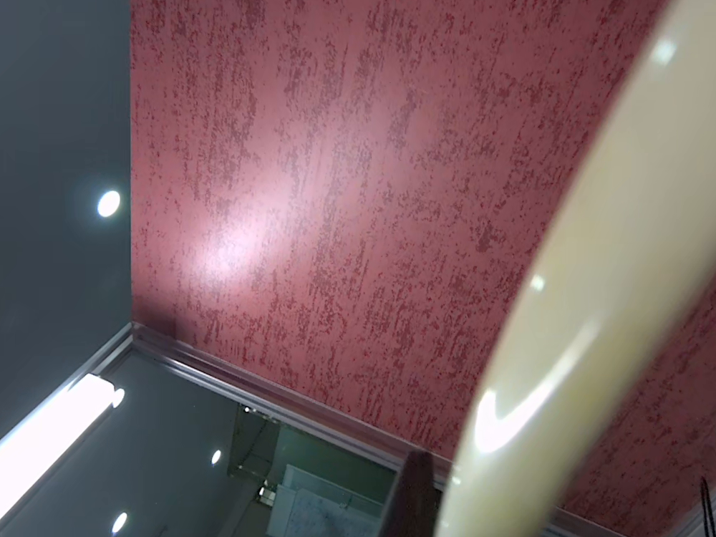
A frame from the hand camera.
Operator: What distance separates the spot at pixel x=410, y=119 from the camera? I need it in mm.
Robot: 536 mm
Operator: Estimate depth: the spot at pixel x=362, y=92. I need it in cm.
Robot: 54.1 cm
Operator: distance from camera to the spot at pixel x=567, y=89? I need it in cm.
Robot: 45.5 cm
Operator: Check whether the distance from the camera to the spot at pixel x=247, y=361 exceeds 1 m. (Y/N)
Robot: N
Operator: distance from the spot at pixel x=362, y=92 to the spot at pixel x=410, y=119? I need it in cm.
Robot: 6.2 cm
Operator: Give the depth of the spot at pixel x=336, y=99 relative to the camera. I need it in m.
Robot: 0.557 m
